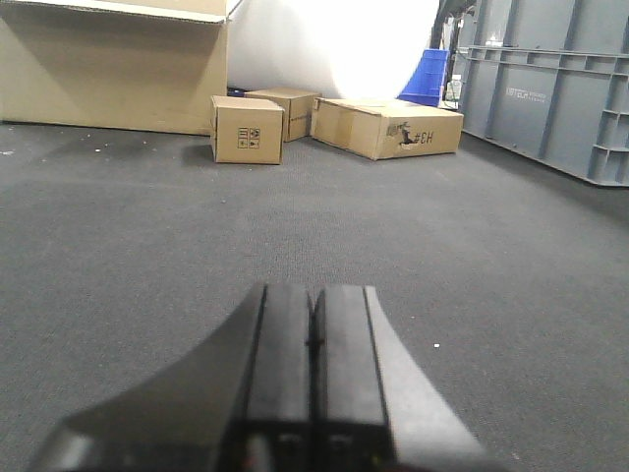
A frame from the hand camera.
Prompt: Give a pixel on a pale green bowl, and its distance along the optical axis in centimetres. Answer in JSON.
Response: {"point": null, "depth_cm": null}

